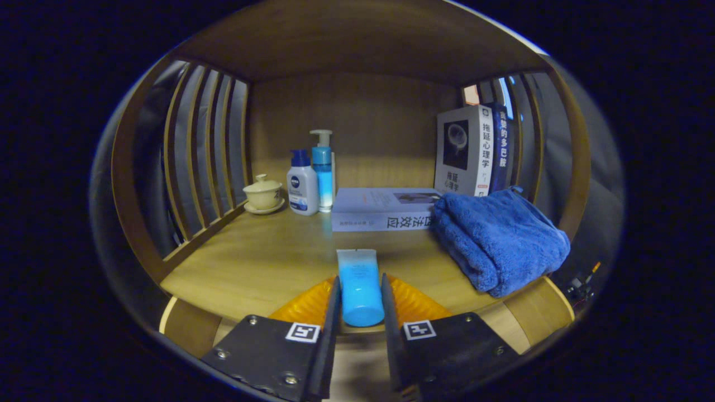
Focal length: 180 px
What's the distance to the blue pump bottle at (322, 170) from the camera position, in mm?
330 mm.
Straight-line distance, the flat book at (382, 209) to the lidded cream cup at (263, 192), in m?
0.225 m.
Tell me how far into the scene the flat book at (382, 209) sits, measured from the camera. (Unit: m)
0.291 m.
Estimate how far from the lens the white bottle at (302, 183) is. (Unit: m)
0.312 m.
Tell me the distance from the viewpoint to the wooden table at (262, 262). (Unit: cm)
19.4 cm.
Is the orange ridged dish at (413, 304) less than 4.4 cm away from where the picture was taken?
No.
